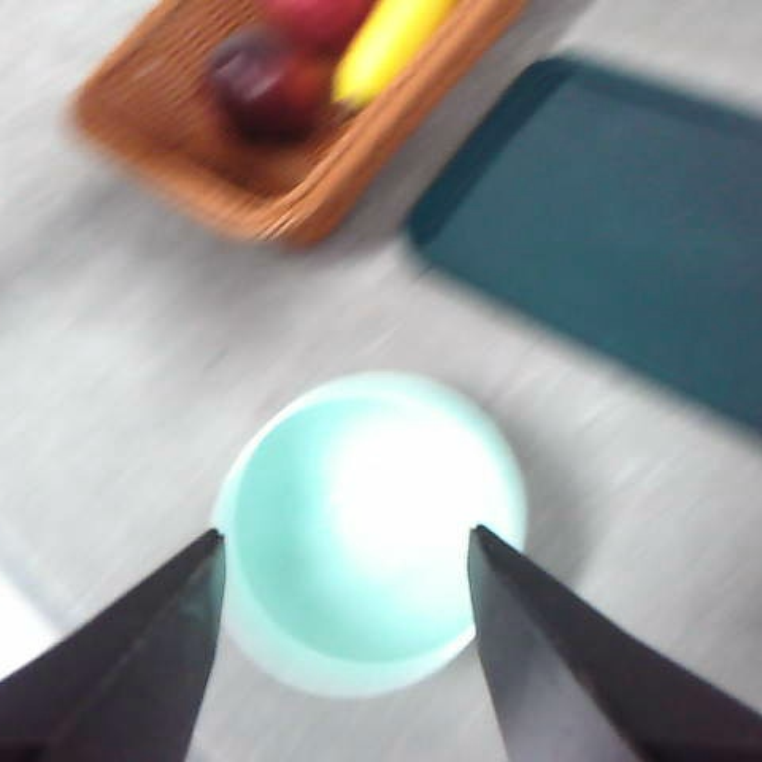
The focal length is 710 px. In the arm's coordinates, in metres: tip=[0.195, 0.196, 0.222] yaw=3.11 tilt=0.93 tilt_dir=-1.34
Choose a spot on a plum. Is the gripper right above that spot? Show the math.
Plum: at (270, 83)
Going straight down, the gripper lands at: (502, 687)
Offset right in the image: about -0.086 m
Offset up in the image: about 0.303 m
Image right, in the arm's axes = (cos(yaw), sin(yaw)) = (cos(3.11), sin(3.11)) = (-1.000, 0.032)
Image up, in the arm's axes = (-sin(yaw), cos(yaw)) = (-0.032, -1.000)
Move = offset right * image right + offset up * image up = -0.086 * (-1.000, 0.032) + 0.303 * (-0.032, -1.000) = (0.076, -0.306) m
New position = tip + move = (0.195, 0.196) + (0.076, -0.306) = (0.271, -0.110) m
Length of the move = sqrt(0.076^2 + (-0.306)^2) = 0.315 m
Lined up (within 0.02 m)? 0.315 >= 0.02, so no
